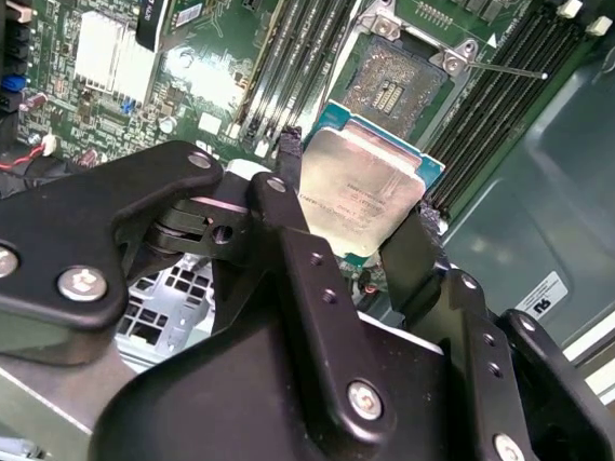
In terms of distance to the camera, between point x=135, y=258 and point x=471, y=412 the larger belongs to point x=135, y=258.
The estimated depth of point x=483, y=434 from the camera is 7cm.
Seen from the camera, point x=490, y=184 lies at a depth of 29cm.
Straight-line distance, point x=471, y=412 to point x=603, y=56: 25cm.
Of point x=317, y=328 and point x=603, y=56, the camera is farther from point x=603, y=56.
